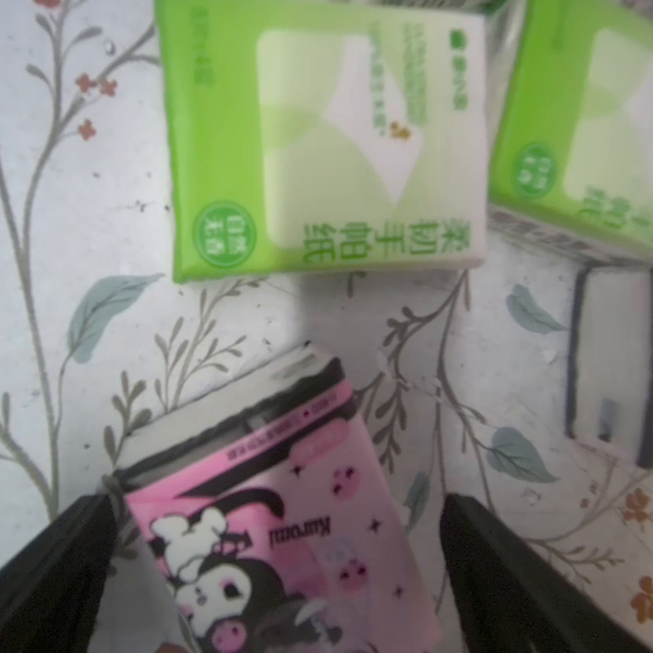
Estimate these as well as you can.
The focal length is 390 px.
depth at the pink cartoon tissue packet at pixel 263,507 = 3.1 inches.
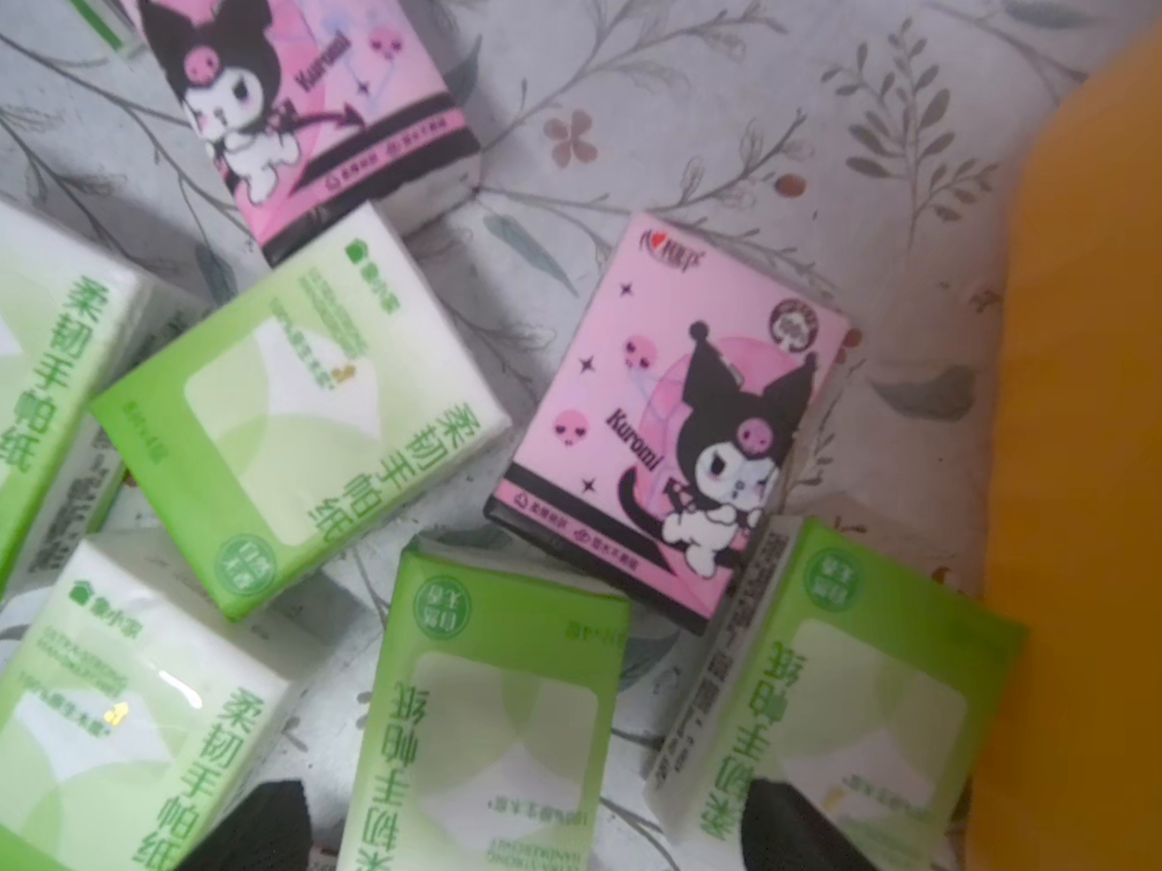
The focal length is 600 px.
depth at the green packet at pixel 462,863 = 4.9 inches.
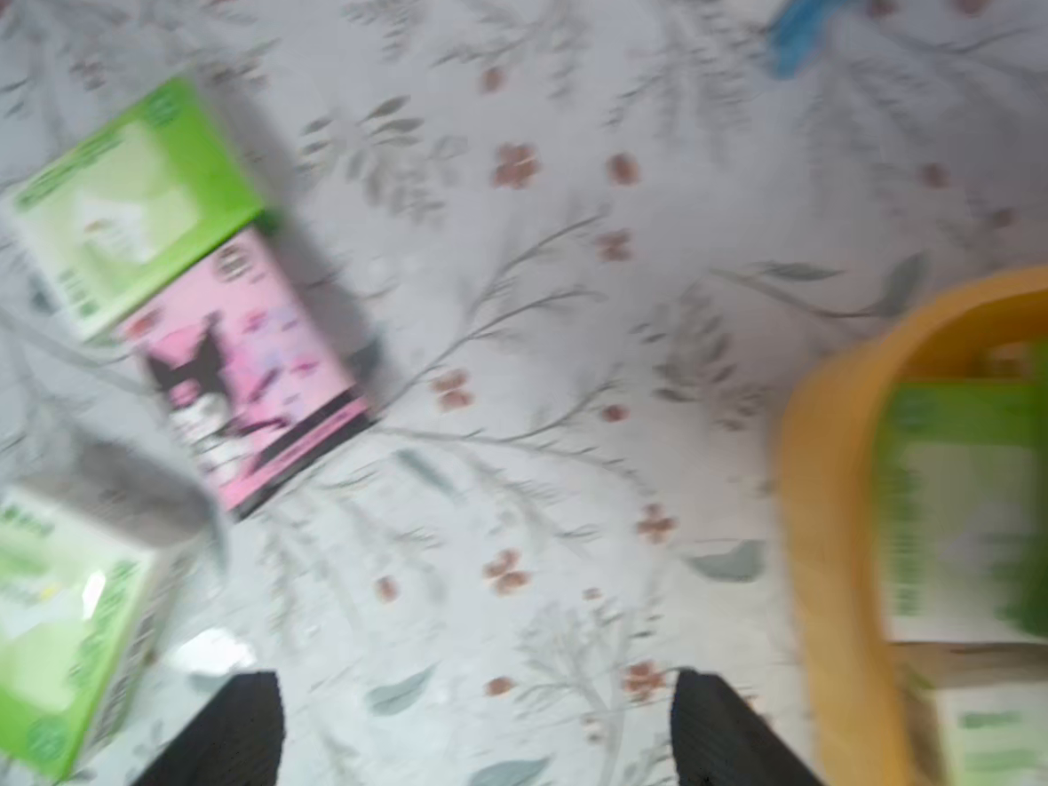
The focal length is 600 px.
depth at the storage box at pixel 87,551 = 7.4 inches.
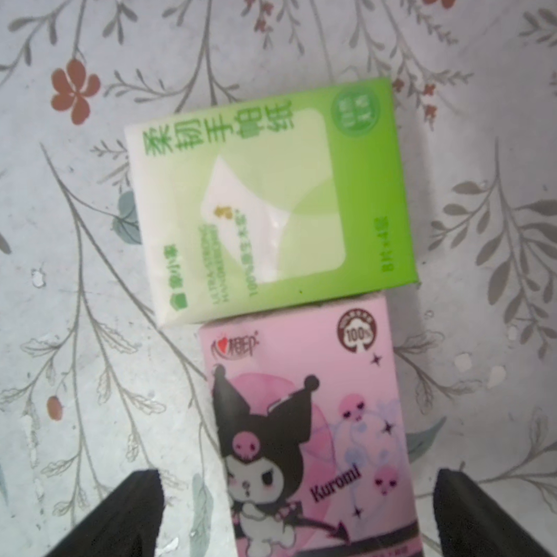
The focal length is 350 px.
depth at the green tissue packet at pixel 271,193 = 3.7 inches.
